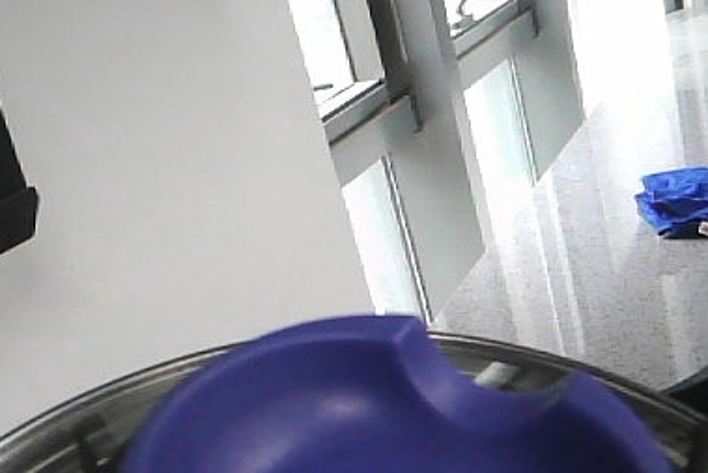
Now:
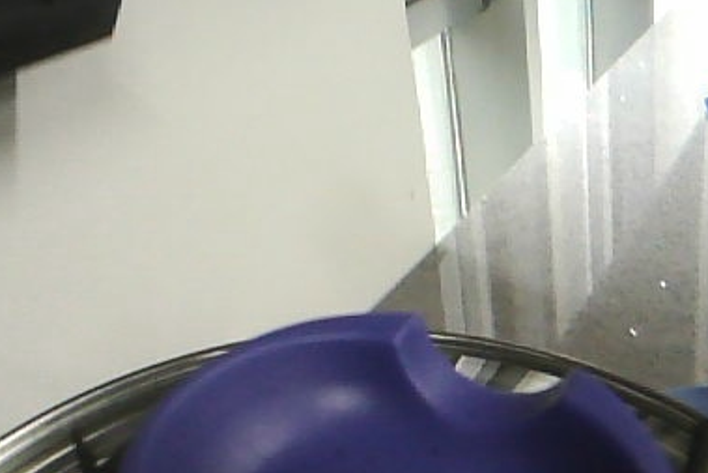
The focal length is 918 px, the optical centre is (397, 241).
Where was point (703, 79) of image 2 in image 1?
[633, 174]
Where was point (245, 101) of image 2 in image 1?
[180, 267]
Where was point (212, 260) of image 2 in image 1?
hidden
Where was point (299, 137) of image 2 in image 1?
[240, 291]
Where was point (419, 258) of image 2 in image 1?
hidden
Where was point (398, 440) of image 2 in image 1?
moved
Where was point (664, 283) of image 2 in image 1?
hidden
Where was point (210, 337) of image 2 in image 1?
out of view
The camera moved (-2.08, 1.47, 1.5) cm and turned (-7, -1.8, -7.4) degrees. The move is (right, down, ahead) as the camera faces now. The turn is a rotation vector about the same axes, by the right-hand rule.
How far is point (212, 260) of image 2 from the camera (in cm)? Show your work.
Same point in image 1: hidden, so can't triangulate
Depth by eye ≈ 54.4 cm
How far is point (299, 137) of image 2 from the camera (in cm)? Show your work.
Same point in image 1: (240, 291)
Lens distortion: small
Without the rotation = (240, 291) rotated by (7, 1.8, 7.4) degrees = (271, 160)
Shift in x = 271 − 299 = -28 px
Pixels from centre = 271 − 397 = -126 px
Depth = (focal length × move right − pixels from centre × move ahead) / shift = (918 × (-2.08) − (-126) × 1.5) / (-28) = (-1909.44 − (-189)) / (-28) = -1720.44 / (-28) = 61.4 cm
